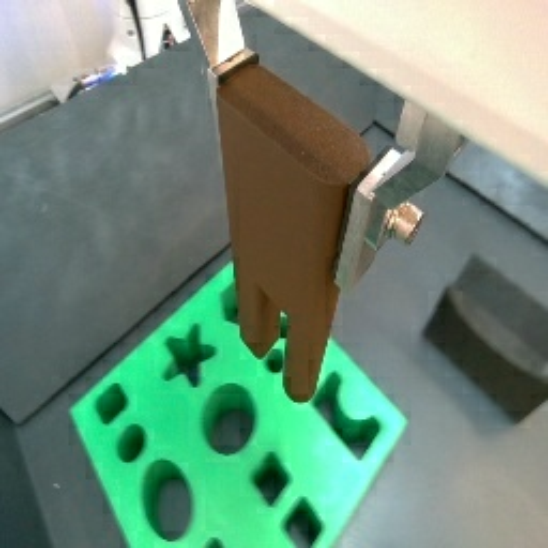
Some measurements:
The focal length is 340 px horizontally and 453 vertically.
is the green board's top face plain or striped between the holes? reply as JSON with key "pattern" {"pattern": "plain"}
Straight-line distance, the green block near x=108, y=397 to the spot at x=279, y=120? My estimate is 301 millimetres.
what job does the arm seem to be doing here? fitting a shaped piece into a hole board
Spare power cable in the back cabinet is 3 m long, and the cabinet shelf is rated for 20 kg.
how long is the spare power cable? 3 m
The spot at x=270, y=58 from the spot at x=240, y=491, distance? About 454 millimetres.
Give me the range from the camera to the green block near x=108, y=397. It's about 338 millimetres away.
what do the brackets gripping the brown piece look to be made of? They look like they're made of metal.
